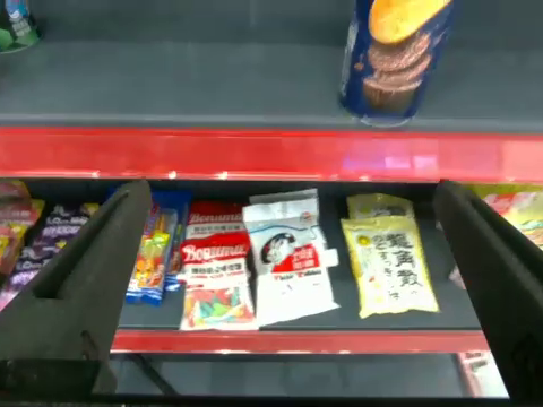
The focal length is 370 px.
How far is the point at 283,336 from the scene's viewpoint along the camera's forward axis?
1.978 feet

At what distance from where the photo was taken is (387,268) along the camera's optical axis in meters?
0.659

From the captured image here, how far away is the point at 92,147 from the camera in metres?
0.285

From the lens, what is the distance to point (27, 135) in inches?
11.11

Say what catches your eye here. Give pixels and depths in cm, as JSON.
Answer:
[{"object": "blue canister", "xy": [393, 57], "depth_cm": 25.2}]

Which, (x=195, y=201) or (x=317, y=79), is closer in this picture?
(x=317, y=79)

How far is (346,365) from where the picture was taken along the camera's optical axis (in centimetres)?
94.3

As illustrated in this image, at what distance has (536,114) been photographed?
302mm

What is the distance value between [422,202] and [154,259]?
546 mm

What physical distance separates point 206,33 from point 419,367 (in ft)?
3.018

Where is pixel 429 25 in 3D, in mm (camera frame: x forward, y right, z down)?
(234, 98, -111)

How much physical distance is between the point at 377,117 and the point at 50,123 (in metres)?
0.252

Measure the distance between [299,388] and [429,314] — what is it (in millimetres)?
431

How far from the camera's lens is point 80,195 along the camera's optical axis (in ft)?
2.501

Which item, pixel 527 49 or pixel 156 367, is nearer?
pixel 527 49

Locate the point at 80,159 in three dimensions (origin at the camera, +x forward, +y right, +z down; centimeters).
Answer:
(28.8, -15.0, -3.4)

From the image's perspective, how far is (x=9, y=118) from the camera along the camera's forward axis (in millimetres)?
286

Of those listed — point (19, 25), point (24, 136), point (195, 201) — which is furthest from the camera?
point (195, 201)
